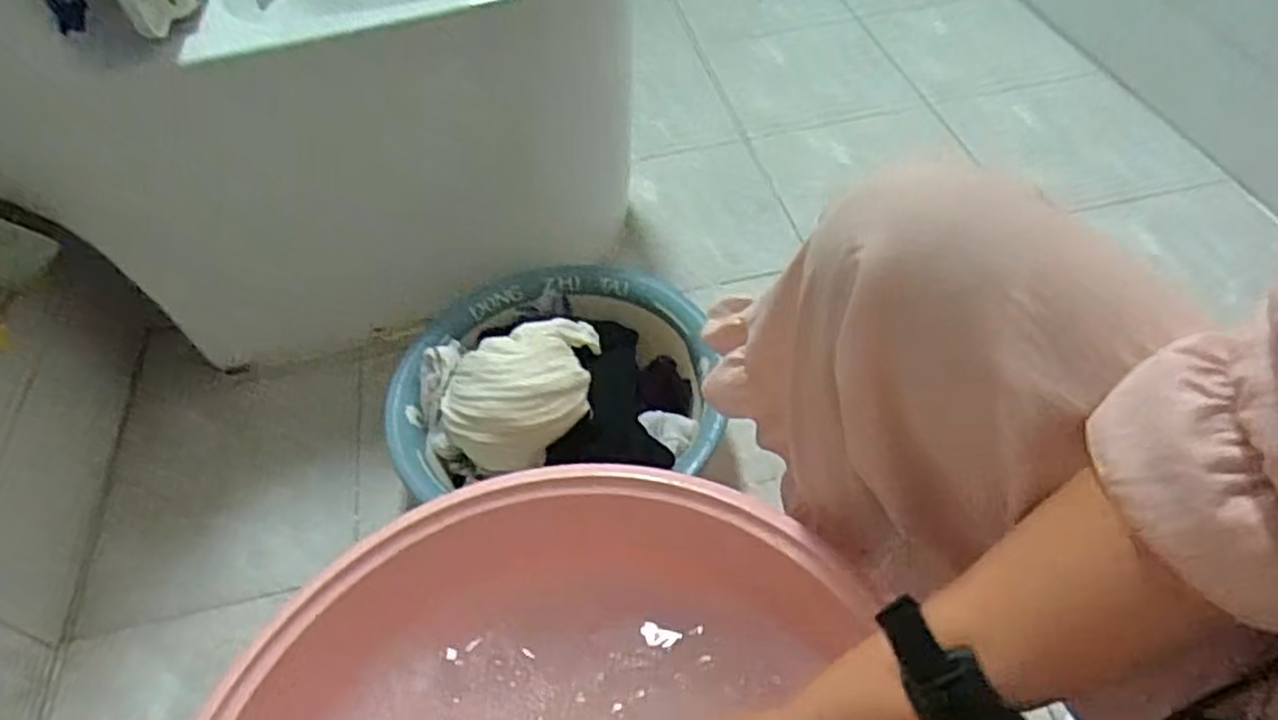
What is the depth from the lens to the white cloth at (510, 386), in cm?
77.0
